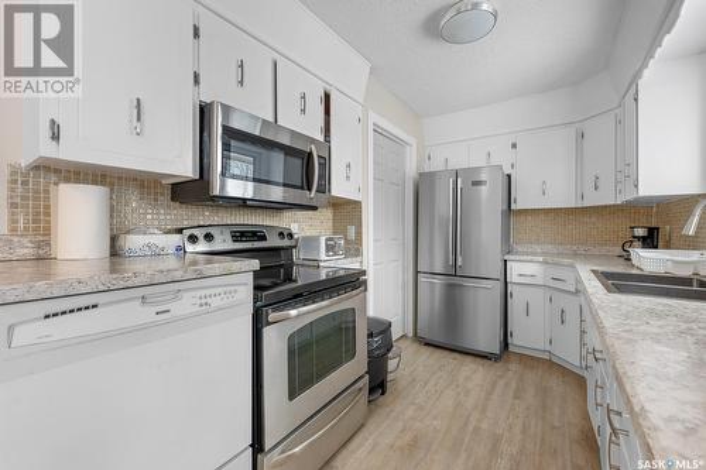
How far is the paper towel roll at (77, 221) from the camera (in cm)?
114.4
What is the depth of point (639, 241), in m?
2.445
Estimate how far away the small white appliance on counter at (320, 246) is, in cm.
208.4
